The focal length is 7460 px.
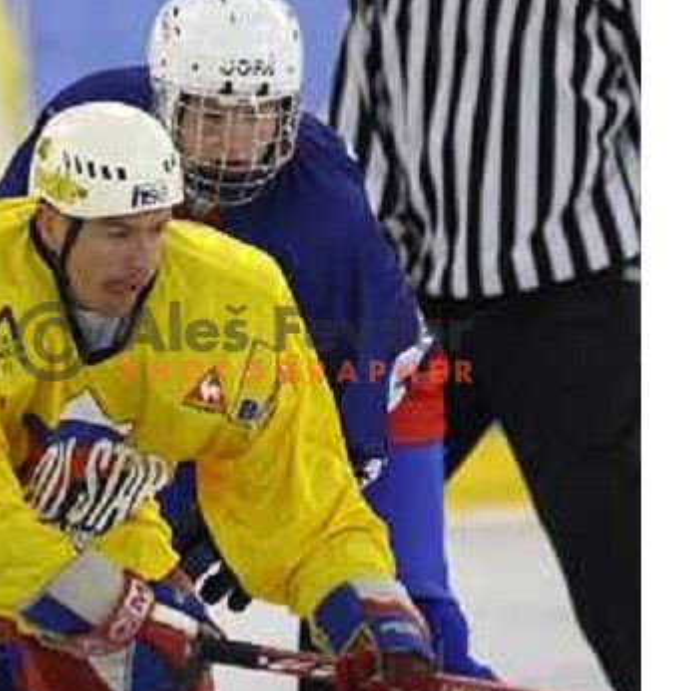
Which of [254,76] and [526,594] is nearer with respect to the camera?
[254,76]

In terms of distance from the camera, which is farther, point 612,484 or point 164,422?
point 612,484

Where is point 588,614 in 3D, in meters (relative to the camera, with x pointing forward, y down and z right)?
(6.81, 0.24, 0.22)

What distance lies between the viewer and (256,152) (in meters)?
5.93

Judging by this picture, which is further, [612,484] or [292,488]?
[612,484]

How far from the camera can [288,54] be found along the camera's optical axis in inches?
235

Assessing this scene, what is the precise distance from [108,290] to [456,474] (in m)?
1.66

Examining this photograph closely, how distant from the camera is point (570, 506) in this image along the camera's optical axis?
6961mm

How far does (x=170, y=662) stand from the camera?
575cm

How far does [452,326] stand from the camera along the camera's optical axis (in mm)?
7119

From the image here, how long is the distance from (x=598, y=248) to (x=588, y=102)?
0.54ft

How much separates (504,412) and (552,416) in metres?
0.06

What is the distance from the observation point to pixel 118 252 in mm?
5494

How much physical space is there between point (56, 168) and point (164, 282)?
0.42 ft

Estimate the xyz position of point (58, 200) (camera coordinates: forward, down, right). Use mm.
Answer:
(5513, -107, -212)

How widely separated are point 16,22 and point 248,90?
8.31 ft

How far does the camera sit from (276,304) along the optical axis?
18.7 feet

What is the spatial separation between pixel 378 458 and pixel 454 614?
20cm

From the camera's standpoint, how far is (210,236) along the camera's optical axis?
5.72 meters

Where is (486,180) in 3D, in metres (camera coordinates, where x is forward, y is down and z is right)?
(7.18, -0.16, 0.14)

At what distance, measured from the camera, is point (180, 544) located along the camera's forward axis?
5929 millimetres
